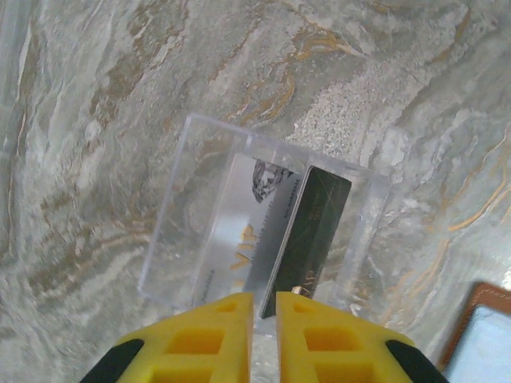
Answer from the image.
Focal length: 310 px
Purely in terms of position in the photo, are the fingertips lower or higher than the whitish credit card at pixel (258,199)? lower
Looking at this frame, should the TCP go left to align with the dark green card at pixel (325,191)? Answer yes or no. no
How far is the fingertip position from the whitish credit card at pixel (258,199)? 8.6 cm
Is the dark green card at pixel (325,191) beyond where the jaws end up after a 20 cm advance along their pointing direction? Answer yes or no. no
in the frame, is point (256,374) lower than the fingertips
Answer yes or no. yes
